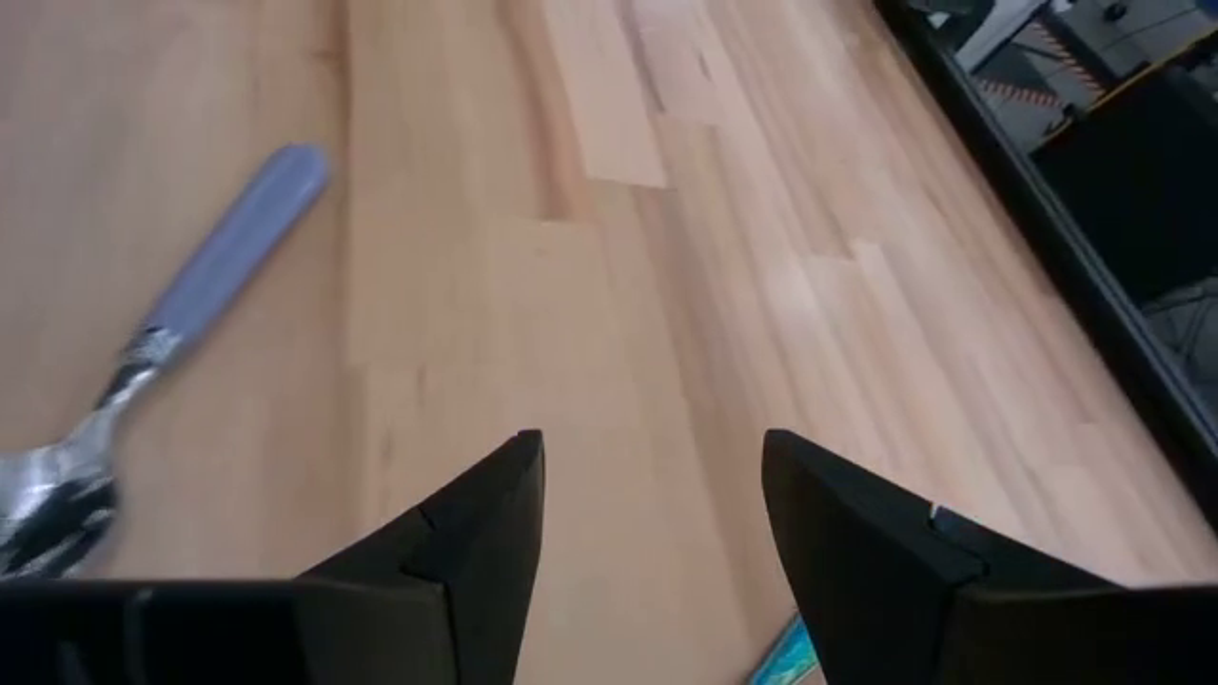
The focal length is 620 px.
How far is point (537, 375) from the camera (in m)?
0.204
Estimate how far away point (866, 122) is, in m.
0.379
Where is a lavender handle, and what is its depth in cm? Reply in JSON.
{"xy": [280, 193], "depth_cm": 19.8}
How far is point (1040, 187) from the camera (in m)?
0.381
